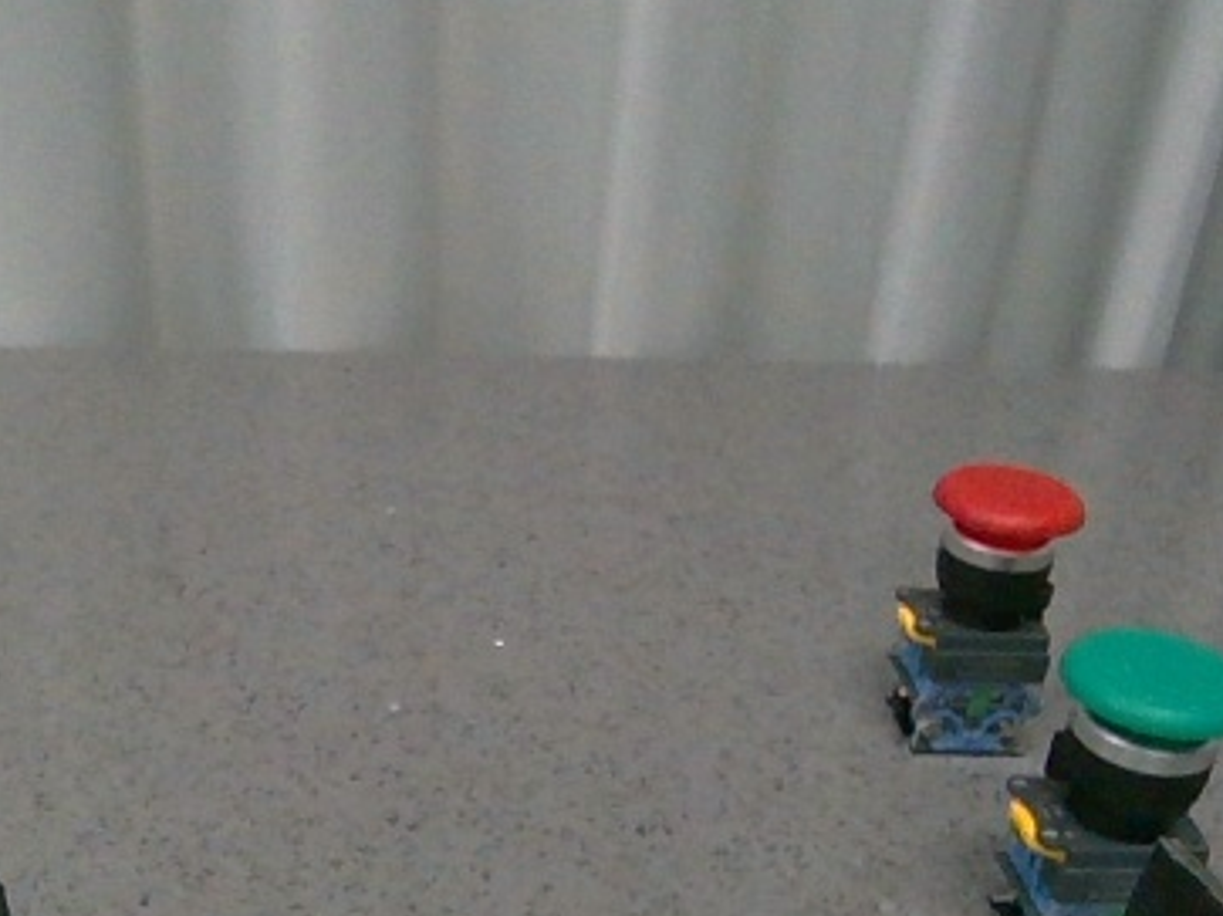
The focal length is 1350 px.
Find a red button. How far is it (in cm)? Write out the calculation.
Location: (1011, 508)
Edge pixels: (940, 507), (1082, 507)
Apparent size = 1082 - 940 = 142 px
Real size ≈ 3.6 cm
Depth = focal length · real size / apparent size = 1350 · 3.6 / 142 = 34.2 cm
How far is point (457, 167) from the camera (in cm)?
65.3
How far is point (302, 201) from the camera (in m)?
0.65
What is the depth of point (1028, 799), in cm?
29.9
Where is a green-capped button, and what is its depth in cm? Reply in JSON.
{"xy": [1160, 687], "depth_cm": 27.5}
